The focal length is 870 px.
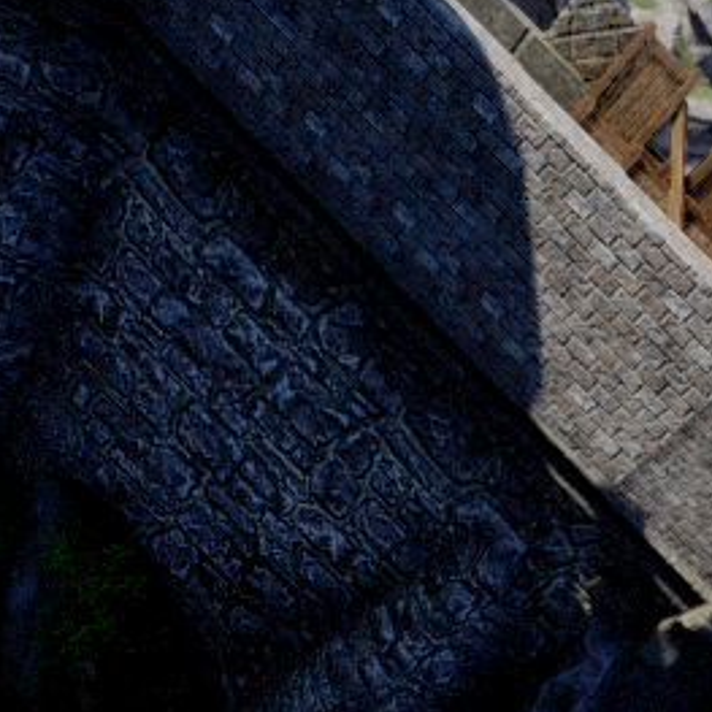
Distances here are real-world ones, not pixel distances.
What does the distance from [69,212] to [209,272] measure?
7.26 ft

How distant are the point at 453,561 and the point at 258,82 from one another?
6434 millimetres

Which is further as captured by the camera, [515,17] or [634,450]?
[515,17]

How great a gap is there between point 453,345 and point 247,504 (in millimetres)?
4544

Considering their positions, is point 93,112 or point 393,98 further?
point 93,112

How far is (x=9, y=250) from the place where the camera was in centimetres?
1325

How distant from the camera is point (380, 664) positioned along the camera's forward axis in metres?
11.6

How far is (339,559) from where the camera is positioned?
41.5 feet

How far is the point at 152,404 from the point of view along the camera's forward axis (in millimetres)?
13677

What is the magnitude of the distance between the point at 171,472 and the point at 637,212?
809 centimetres

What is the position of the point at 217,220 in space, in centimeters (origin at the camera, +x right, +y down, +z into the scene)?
(-176, -171, 1243)

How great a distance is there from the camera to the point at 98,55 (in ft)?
41.3

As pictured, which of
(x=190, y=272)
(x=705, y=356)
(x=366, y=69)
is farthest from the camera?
(x=190, y=272)

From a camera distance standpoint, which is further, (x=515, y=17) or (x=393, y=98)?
(x=515, y=17)

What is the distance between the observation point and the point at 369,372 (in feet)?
38.7

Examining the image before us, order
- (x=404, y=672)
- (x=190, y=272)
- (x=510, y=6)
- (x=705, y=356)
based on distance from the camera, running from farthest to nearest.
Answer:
(x=510, y=6), (x=190, y=272), (x=404, y=672), (x=705, y=356)

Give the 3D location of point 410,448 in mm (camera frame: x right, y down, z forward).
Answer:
(768, 1285, 11721)

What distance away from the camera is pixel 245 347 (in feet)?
41.5

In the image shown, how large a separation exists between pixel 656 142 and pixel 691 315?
206 ft

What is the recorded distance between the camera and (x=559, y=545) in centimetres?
1096

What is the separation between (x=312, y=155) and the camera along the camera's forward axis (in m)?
11.0

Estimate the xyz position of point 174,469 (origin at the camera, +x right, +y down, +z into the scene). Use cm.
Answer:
(-273, 183, 1376)

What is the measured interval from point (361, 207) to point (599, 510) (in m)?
4.65
